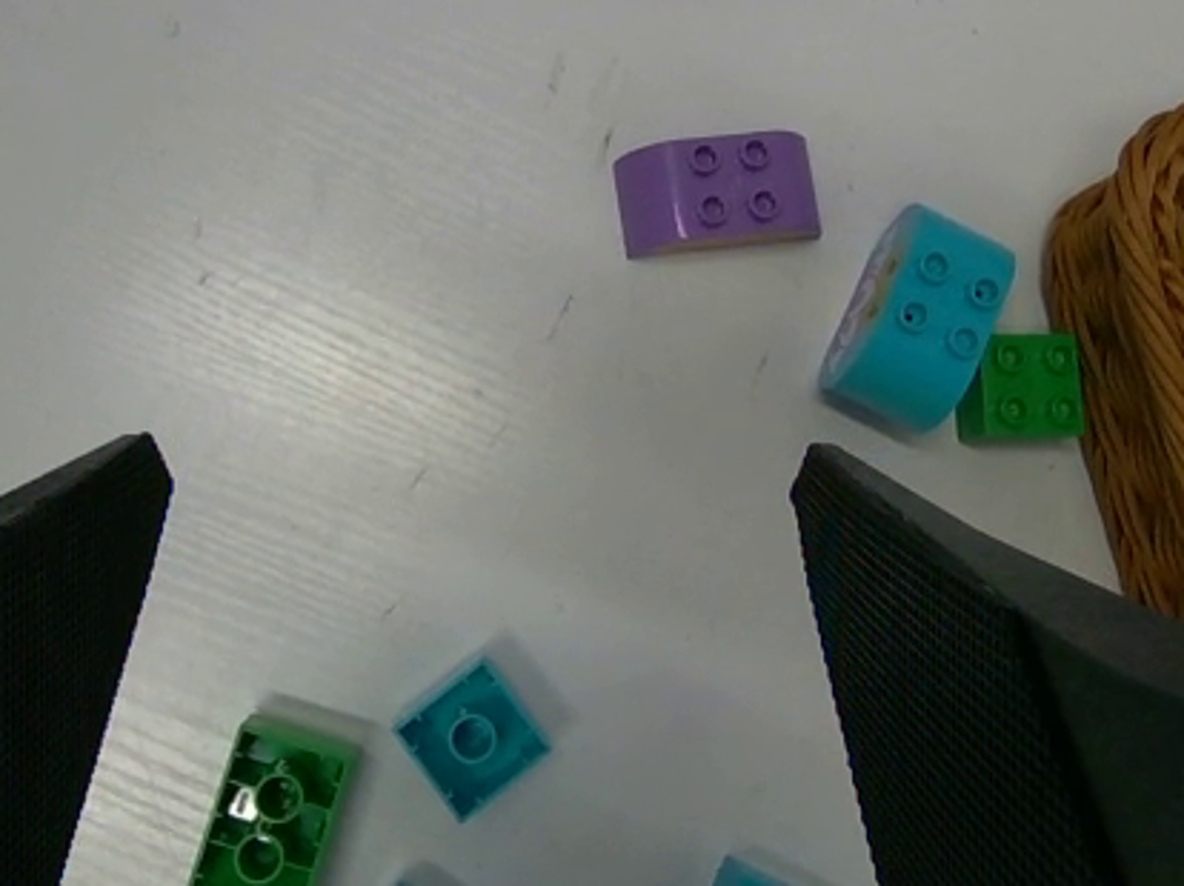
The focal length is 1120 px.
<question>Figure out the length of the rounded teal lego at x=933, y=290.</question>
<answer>2.3 inches</answer>
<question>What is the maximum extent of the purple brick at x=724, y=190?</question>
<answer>2.3 inches</answer>
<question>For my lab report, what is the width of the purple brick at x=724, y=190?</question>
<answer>1.2 inches</answer>
